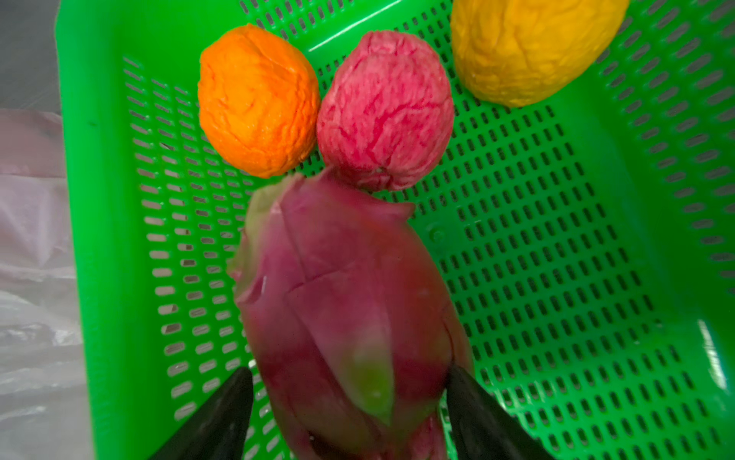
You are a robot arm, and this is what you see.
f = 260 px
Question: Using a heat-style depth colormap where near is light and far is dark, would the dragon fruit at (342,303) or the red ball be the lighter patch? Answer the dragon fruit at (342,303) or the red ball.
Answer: the dragon fruit

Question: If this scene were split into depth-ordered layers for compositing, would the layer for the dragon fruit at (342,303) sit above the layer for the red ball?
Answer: yes

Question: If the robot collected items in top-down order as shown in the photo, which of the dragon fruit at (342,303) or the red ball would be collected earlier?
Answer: the red ball

